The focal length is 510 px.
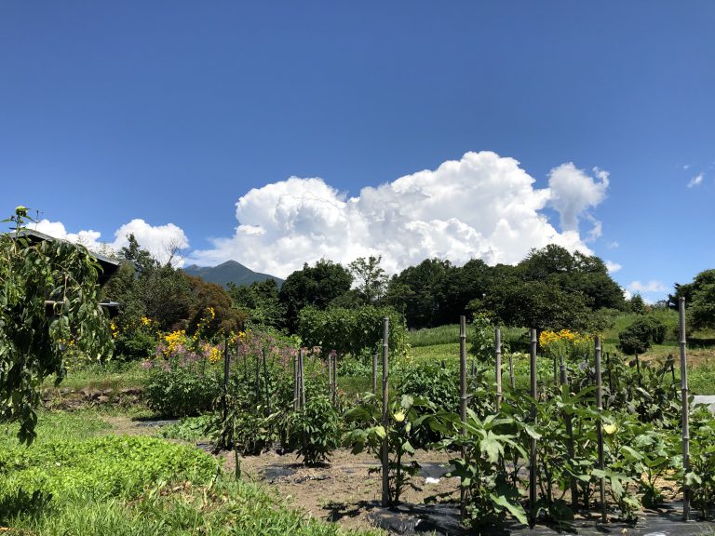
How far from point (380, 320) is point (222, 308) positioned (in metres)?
12.3

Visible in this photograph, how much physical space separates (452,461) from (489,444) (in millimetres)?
377

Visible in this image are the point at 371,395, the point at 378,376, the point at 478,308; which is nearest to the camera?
the point at 371,395

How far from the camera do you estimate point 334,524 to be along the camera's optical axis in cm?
380

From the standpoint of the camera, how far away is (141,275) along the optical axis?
25.0 m

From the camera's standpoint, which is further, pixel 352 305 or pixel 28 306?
pixel 352 305

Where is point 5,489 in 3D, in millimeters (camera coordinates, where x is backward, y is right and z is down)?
(-4496, -3114, 1954)

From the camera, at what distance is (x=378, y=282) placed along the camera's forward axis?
43312 mm

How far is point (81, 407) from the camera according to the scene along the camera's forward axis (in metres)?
11.9

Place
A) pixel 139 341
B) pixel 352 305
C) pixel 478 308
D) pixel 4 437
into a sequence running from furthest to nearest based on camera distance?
pixel 352 305 → pixel 478 308 → pixel 139 341 → pixel 4 437

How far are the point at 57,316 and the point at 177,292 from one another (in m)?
21.1

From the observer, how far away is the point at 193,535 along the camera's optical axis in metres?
3.49

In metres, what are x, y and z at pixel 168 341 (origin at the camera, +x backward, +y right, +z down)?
(-16.44, -6.09, 2.39)

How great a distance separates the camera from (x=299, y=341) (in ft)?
60.5

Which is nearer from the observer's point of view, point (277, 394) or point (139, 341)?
point (277, 394)

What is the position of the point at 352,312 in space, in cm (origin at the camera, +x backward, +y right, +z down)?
(-1747, -18, 152)

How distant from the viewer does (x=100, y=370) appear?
1458 cm

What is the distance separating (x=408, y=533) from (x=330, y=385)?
192 inches

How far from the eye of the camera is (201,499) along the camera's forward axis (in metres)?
4.21

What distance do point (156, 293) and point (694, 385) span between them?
1968cm

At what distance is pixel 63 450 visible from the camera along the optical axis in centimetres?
627

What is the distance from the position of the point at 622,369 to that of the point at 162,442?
225 inches

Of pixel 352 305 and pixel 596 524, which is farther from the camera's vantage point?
pixel 352 305
